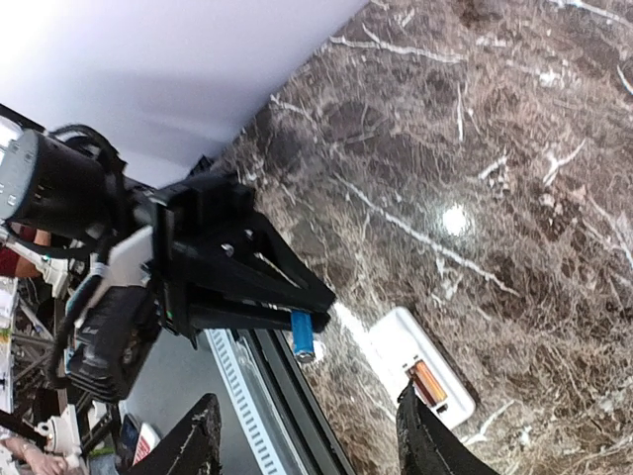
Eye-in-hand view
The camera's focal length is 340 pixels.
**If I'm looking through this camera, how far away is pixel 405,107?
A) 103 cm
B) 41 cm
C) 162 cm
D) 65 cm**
B

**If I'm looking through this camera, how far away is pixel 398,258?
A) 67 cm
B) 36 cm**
B

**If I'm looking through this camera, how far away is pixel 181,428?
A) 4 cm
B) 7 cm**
B

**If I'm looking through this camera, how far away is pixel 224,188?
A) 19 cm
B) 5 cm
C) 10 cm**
A

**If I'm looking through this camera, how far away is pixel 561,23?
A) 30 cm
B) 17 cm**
A

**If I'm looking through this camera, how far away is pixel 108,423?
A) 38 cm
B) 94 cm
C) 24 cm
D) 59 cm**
D

